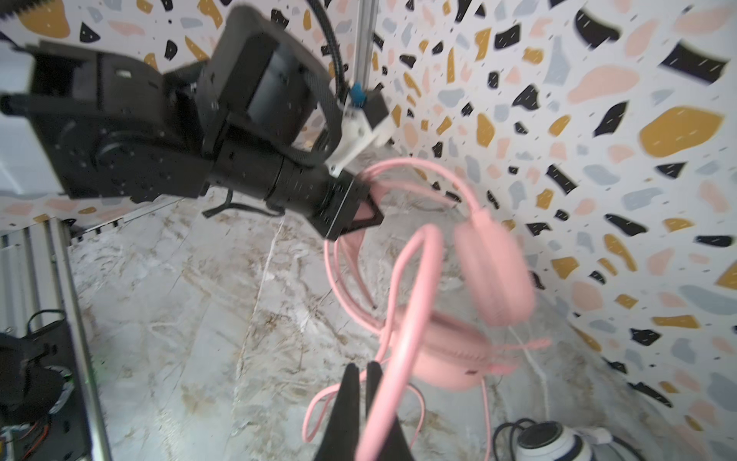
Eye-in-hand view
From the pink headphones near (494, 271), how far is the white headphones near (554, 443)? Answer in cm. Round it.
29
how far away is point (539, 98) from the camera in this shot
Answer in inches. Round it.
17
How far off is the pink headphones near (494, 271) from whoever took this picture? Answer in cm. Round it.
23
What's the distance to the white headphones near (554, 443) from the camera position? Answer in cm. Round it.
34
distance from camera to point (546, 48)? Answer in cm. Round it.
39
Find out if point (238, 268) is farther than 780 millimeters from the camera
no
